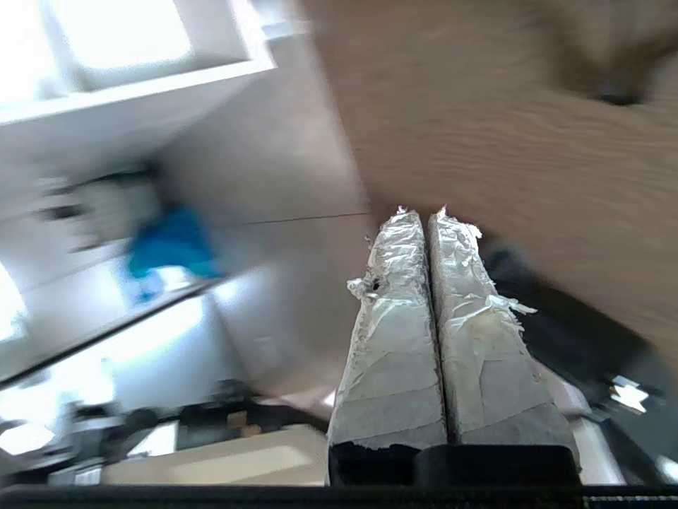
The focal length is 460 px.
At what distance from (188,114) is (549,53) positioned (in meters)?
0.918

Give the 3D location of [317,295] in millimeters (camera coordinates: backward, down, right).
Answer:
(-1484, 134, -65)

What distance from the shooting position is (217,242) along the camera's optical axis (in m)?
2.086

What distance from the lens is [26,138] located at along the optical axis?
0.868m

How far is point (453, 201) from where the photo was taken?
82.5 centimetres

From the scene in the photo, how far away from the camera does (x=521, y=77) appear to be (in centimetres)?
62.3

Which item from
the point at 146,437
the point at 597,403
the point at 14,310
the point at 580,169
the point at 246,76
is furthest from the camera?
the point at 14,310

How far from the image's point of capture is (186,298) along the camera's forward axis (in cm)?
268.7

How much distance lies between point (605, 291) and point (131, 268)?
6.840ft

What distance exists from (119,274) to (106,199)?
56.3cm

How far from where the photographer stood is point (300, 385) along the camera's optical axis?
207.8cm

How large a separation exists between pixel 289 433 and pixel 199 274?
5.677 feet

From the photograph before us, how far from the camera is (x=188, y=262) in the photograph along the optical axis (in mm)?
2160

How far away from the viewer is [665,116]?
1.631ft

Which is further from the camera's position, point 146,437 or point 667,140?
point 146,437

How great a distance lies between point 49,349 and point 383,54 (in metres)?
2.311

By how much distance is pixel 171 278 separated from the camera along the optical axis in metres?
2.303

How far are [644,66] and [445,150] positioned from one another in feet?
1.139

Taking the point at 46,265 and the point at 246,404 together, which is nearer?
the point at 246,404

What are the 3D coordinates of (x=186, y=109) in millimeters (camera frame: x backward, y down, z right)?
(-1117, -344, -358)

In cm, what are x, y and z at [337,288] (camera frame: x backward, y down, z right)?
(-135.4, 10.2, -0.1)

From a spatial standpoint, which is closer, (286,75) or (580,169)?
(580,169)

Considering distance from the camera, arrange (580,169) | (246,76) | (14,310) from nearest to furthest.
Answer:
(580,169) → (246,76) → (14,310)
